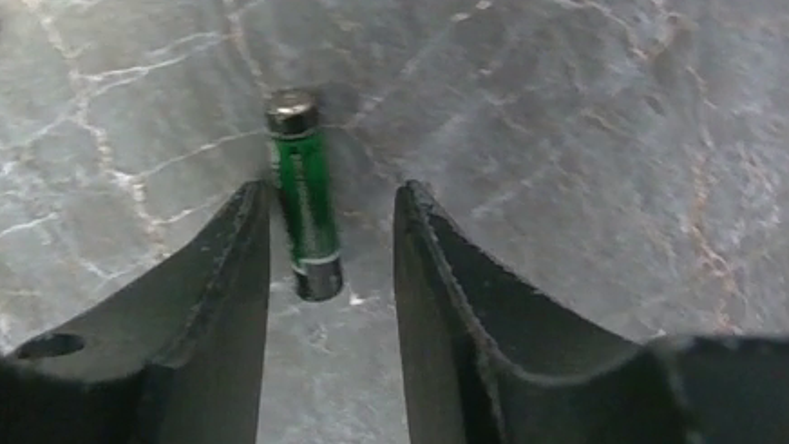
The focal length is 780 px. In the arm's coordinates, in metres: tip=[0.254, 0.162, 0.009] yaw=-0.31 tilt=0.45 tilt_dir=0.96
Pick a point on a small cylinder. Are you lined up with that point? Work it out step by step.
Small cylinder: pixel (294, 116)
Going straight down, the gripper lands at: (331, 193)
Offset right in the image ~ -0.007 m
Offset up in the image ~ 0.018 m
Image right, in the arm's axes = (cos(yaw), sin(yaw)) = (cos(-0.31), sin(-0.31)) = (0.952, -0.305)
Image up, in the arm's axes = (-sin(yaw), cos(yaw)) = (0.305, 0.952)
Move = offset right * image right + offset up * image up = -0.007 * (0.952, -0.305) + 0.018 * (0.305, 0.952) = (-0.001, 0.019) m
Target = tip + move = (0.254, 0.162) + (-0.001, 0.019) = (0.253, 0.181) m
Length of the move = sqrt((-0.001)**2 + 0.019**2) = 0.019 m
Lined up (within 0.02 m)? 0.019 < 0.02, so yes
